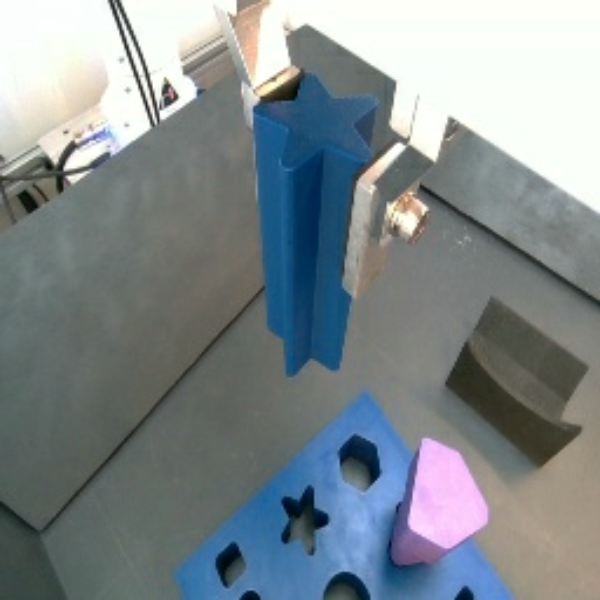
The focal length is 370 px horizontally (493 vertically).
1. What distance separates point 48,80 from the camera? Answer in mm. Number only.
698
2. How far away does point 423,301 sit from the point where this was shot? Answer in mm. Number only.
521
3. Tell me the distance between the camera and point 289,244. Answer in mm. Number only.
129
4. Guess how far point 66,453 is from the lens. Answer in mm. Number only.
393
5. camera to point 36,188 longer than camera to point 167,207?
yep
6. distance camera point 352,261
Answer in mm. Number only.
119
